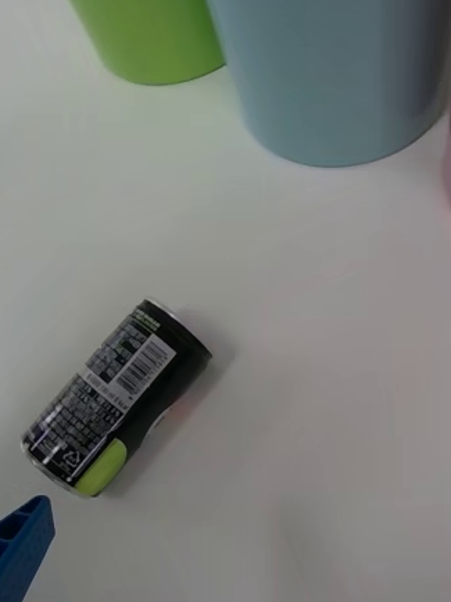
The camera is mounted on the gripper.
Does the can near (118, 397) or the spot at pixel (83, 228) sit farther from the camera? spot at pixel (83, 228)
Does the spot at pixel (47, 588) or the spot at pixel (60, 190) sit farther from the camera? spot at pixel (60, 190)
Does the spot at pixel (190, 175) or the spot at pixel (261, 451) sit farther from the camera? spot at pixel (190, 175)
Estimate the distance between the camera and the spot at pixel (267, 10). I need it in inches. 11.3
Checking: how far is the spot at pixel (106, 386) from my camera right now? I need it in inches. 11.1
How much is the distance from the spot at pixel (83, 228) to the spot at pixel (267, 10)? I need it in inches. 7.7
